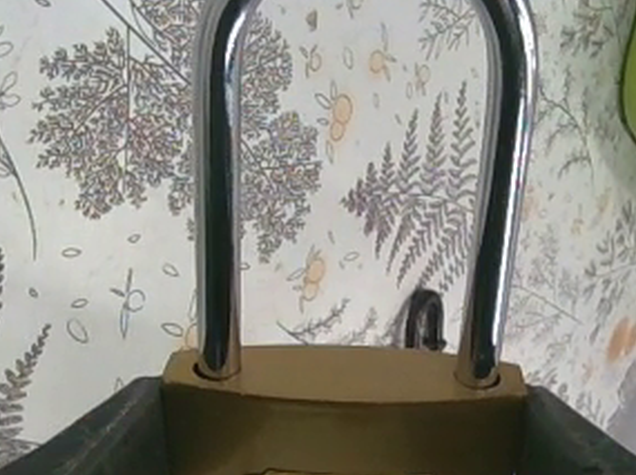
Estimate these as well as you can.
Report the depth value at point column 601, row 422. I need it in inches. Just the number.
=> 27.3
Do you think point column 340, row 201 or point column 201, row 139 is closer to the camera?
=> point column 201, row 139
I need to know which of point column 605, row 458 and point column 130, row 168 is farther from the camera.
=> point column 130, row 168
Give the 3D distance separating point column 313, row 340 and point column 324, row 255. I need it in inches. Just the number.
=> 1.3
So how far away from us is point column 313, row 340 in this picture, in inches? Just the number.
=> 13.3
